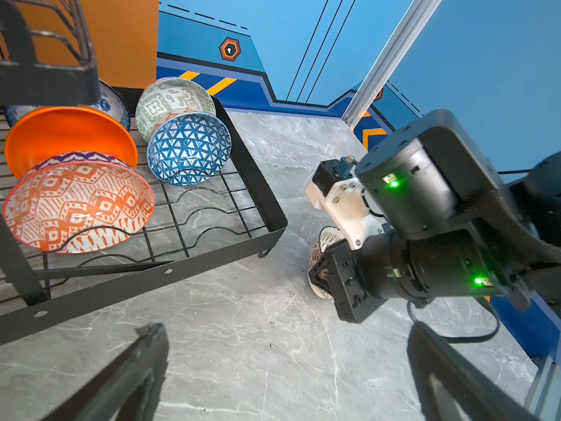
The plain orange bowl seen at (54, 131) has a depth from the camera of 0.26 m.
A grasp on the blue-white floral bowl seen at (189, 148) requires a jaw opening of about 0.12 m.
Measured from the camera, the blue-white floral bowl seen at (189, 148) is 0.40 m away.
